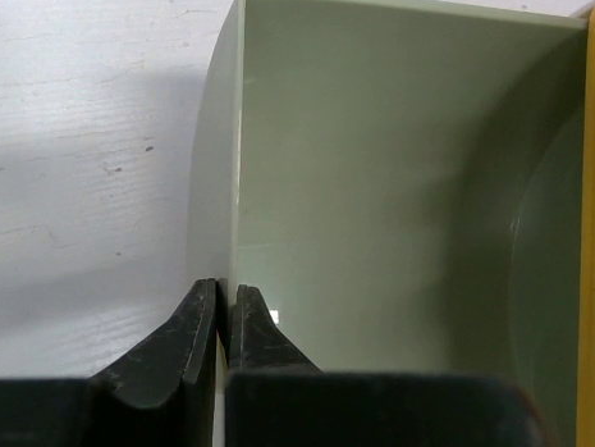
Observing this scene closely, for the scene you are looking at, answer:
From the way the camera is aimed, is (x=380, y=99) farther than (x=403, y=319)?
No

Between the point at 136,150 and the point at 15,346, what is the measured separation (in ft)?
0.302

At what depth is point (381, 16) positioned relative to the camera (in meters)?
0.179

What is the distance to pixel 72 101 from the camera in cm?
19.0

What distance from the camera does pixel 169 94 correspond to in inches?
8.11

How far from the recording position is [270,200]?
210mm

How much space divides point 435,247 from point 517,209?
4.3 cm

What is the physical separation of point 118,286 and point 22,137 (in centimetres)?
6.9

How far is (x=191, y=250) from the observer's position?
206 millimetres

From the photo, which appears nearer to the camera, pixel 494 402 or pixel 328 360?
pixel 494 402

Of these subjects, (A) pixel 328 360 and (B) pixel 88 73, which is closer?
(B) pixel 88 73

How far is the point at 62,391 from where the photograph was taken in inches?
1.36

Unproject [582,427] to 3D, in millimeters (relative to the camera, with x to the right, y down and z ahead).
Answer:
(96, 69, 176)

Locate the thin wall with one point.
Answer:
(220, 156)

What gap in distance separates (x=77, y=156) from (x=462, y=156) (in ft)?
0.537

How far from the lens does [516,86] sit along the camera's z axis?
20.9 centimetres

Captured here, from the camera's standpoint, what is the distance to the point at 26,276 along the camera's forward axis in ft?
0.614

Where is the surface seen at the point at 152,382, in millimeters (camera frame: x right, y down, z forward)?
(-22, 24, 73)
